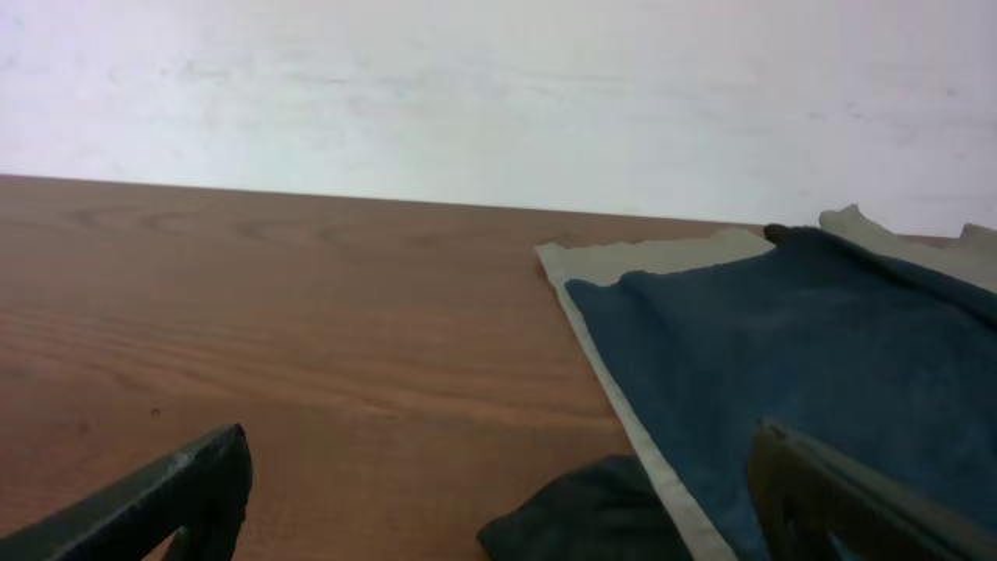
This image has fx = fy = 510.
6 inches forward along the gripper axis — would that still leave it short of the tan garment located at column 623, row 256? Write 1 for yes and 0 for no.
1
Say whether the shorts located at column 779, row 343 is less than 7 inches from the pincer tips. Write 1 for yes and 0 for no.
0
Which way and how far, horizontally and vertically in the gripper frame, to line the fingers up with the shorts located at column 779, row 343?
Right: 7.9 inches; down: 4.7 inches
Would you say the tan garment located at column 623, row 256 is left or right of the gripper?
Right
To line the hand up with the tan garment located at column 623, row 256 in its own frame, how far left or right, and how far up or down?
Right: 4.8 inches; down: 4.4 inches
